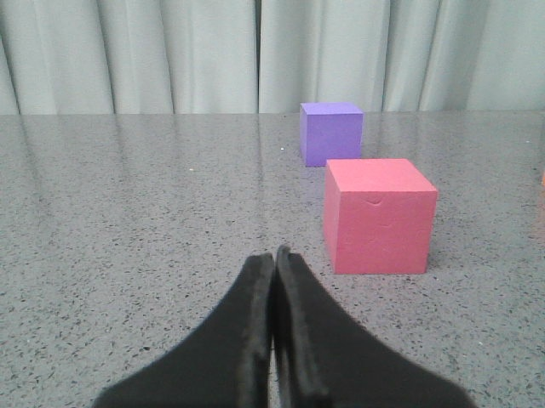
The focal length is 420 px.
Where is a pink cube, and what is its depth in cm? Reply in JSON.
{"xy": [379, 204], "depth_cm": 25.3}
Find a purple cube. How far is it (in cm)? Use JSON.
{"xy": [329, 127], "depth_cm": 44.7}
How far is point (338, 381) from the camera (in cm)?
6.2
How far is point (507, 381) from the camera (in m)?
0.195
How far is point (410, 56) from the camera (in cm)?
68.0
